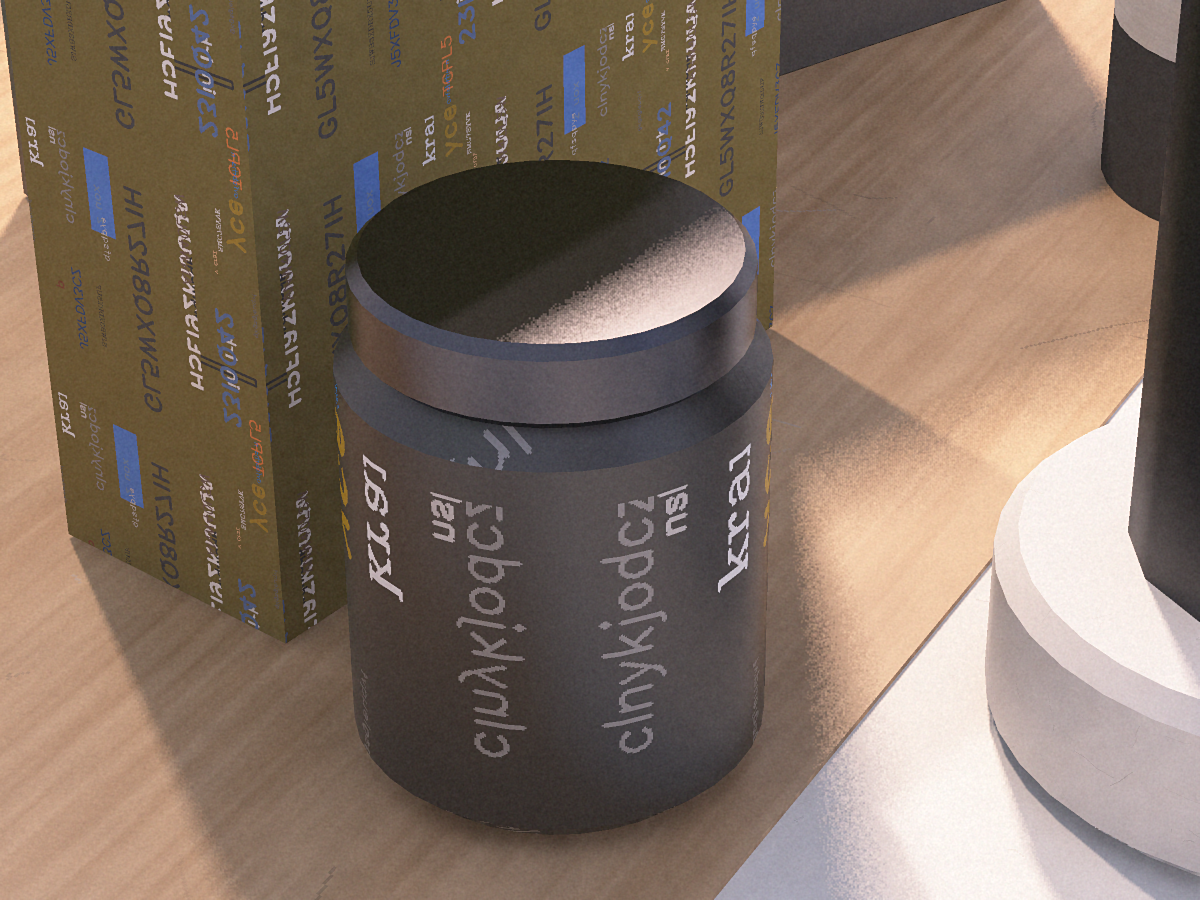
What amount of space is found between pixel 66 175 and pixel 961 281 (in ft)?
0.725

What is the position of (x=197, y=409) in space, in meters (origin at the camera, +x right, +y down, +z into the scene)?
(-0.072, -0.007, 0.544)

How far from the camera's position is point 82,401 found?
567mm

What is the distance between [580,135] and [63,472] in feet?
0.387

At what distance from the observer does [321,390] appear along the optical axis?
0.541 metres

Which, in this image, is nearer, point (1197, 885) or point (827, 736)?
point (1197, 885)

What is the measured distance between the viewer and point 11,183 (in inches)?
28.28

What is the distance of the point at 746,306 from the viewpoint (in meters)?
0.478

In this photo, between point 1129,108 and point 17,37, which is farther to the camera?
point 1129,108

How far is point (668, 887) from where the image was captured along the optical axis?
500 millimetres

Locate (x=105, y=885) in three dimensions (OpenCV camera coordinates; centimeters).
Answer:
(-8.2, 7.2, 50.1)

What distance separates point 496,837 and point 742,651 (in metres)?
0.052

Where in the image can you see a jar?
(555, 493)

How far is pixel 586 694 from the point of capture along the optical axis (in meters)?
0.489

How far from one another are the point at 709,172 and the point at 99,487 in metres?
0.139

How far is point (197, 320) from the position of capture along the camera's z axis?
0.533 meters

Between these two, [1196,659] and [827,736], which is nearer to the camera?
[1196,659]

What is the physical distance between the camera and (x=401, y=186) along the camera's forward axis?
0.539 m
